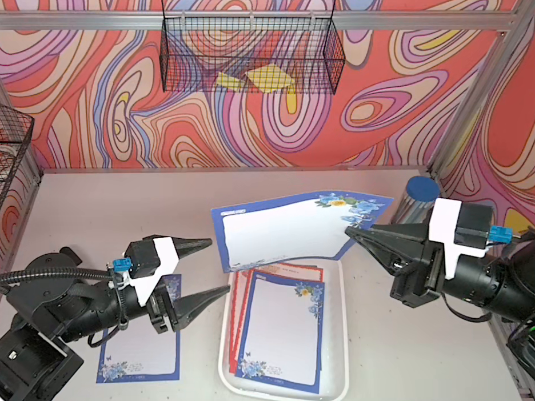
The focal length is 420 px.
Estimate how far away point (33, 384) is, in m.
0.43
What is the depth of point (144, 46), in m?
0.98
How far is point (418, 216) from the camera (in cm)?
94.3
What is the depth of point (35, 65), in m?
1.01
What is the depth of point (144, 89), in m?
1.07
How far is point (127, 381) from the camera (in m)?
0.85
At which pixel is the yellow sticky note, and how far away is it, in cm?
(268, 77), 92.6 cm
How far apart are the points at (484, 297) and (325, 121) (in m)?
0.79
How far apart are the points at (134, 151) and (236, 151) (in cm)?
29.6
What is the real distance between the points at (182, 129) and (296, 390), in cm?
71.5
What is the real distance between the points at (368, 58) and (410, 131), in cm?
28.0
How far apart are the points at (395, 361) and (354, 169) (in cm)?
57.9
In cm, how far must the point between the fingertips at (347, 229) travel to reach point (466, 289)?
13.2
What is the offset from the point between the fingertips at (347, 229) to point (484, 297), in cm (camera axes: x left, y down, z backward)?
-13.5, 7.0, 3.5
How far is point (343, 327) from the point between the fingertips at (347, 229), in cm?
44.5
